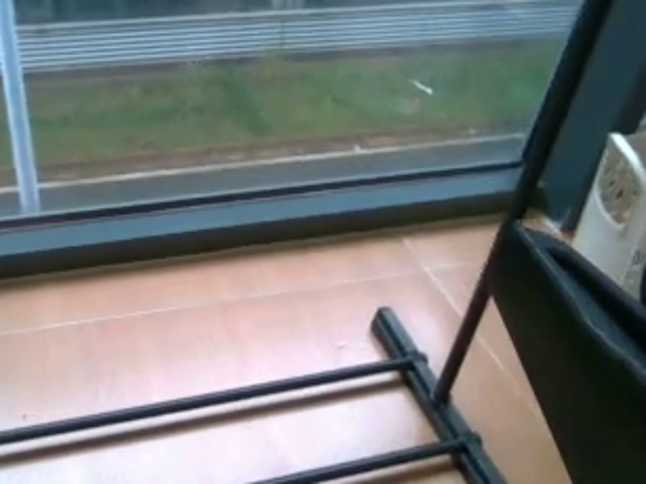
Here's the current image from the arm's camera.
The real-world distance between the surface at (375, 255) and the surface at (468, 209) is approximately 10.7 inches.
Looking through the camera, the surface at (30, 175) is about 47.1 inches away.
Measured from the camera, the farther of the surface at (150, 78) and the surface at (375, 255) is the surface at (375, 255).
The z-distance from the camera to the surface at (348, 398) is 43.3 inches.
